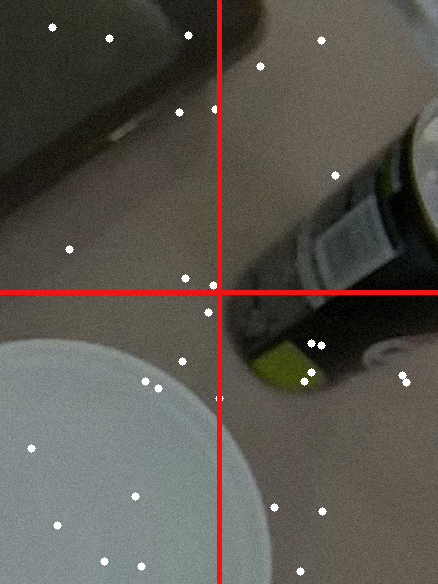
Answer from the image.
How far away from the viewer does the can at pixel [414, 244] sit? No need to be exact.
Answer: approx. 0.19 m
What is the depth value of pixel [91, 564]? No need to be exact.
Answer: approx. 0.20 m
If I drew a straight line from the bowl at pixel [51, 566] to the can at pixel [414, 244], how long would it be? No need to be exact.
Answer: approx. 0.12 m
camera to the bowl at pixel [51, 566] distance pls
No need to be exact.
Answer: approx. 0.19 m
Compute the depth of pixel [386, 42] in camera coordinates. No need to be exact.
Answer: approx. 0.35 m
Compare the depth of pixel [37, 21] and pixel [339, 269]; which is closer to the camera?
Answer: pixel [339, 269]
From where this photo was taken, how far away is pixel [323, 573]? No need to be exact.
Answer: approx. 0.26 m
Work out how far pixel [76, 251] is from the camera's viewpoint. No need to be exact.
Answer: approx. 0.26 m
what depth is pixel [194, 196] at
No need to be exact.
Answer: approx. 0.29 m
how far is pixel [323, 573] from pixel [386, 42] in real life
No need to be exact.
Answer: approx. 0.22 m
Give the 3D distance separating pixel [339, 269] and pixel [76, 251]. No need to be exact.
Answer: approx. 0.09 m
